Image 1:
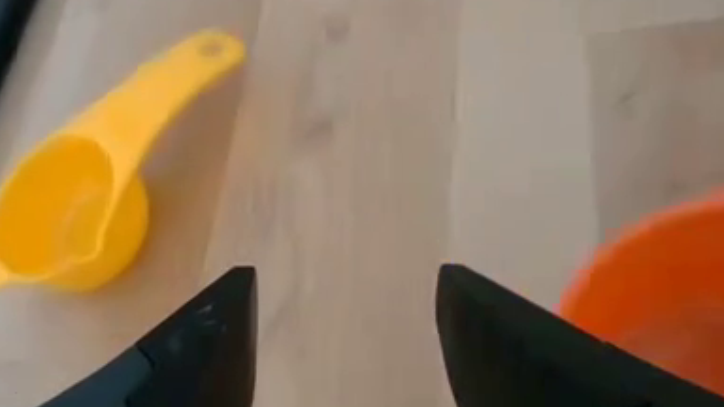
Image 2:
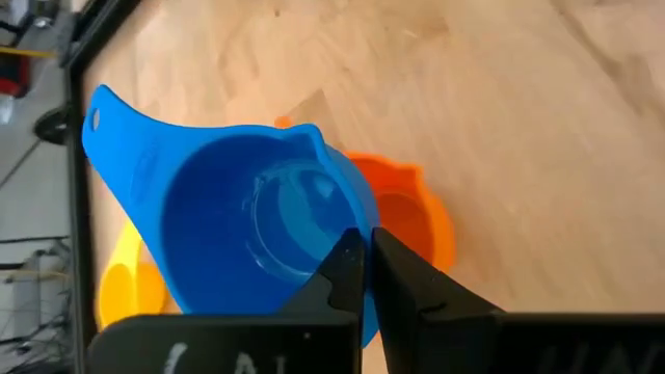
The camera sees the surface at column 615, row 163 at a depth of 5.9 in.
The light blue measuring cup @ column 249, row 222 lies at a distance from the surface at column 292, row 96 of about 5.8 in.
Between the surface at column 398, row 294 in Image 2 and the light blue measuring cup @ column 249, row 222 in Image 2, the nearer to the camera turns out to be the surface at column 398, row 294 in Image 2.
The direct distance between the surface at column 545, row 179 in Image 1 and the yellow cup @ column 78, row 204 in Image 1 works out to 7.2 in.
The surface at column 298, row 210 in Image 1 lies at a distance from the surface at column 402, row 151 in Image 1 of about 1.8 in.
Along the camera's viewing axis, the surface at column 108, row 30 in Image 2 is 17.6 in out.
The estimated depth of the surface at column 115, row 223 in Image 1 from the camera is 8.9 in.
